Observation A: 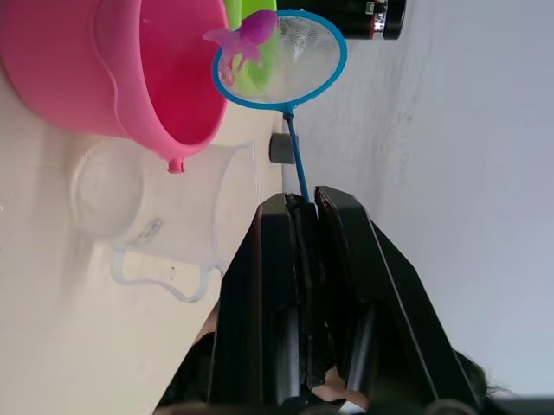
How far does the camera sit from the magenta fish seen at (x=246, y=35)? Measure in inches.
7.2 inches
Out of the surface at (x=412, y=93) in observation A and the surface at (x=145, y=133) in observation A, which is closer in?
the surface at (x=145, y=133) in observation A
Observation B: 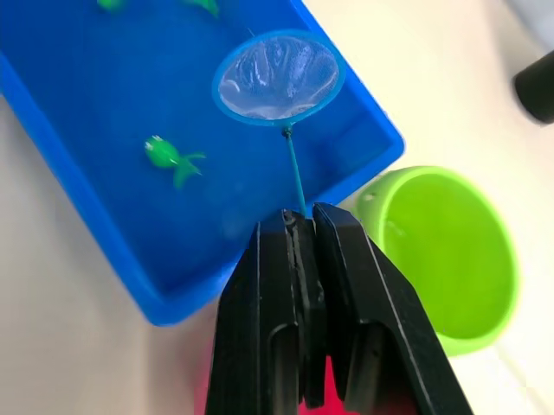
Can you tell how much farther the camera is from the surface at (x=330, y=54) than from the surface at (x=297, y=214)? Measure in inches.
4.0 inches
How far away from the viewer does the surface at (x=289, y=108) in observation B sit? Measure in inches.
7.3 inches
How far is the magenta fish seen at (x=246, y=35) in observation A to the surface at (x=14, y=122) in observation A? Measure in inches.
4.9 inches
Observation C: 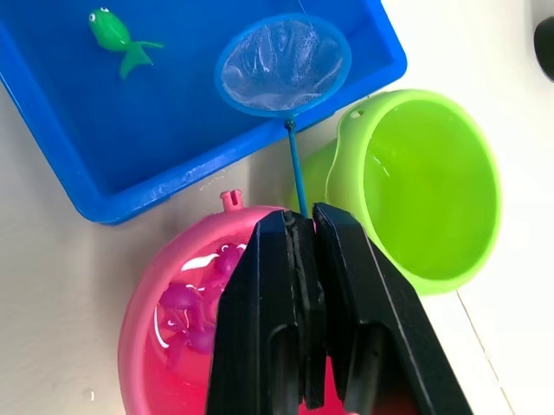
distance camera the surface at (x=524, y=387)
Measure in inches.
13.1 inches
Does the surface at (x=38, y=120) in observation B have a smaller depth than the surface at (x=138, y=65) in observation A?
nope
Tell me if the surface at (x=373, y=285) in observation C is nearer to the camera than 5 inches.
yep
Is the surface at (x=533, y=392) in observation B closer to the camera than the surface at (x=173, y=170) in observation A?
nope
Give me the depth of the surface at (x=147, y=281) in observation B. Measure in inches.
6.0 inches
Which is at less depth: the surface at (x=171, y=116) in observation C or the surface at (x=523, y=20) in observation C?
the surface at (x=171, y=116) in observation C
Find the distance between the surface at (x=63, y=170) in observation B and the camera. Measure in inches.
6.1 inches
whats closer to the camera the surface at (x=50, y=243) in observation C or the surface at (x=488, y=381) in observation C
the surface at (x=50, y=243) in observation C
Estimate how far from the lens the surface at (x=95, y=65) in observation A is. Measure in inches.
5.4 inches
